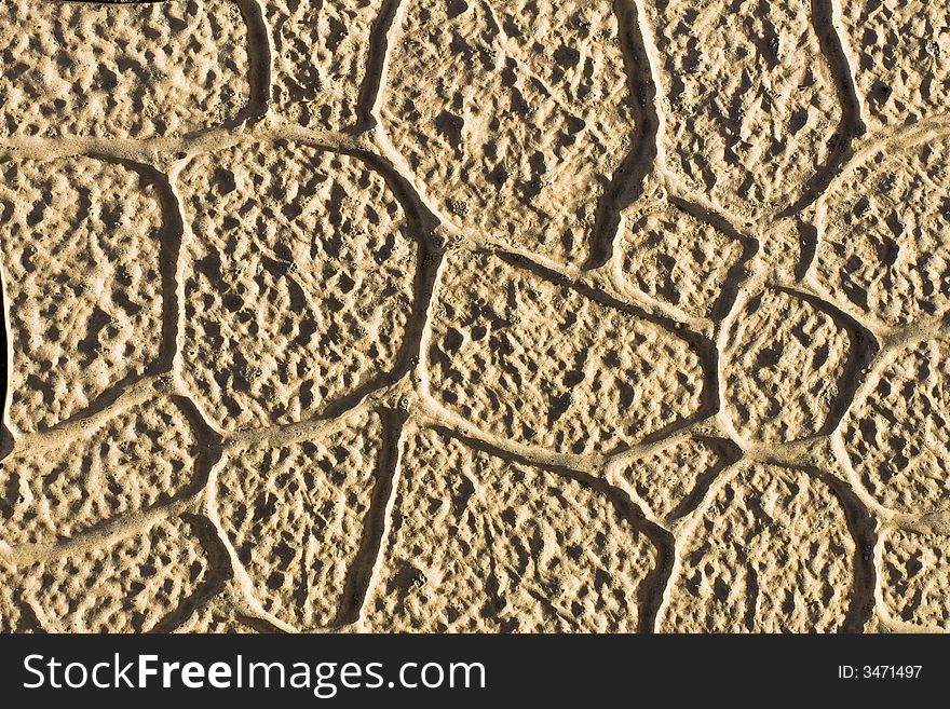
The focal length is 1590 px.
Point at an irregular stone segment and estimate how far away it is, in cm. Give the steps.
Location: (503, 549)
Opposite edges: (391, 530), (650, 573)
Span in the image = sqrt((650 - 391)^2 + (573 - 530)^2) = 263 px
True span ≈ 20.0 cm
Distance = focal length * true span / span in the image = 1590 * 20.0 / 263 = 120.9 cm
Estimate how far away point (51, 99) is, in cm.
118.9
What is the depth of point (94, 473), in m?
1.182
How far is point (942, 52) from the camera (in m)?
1.255
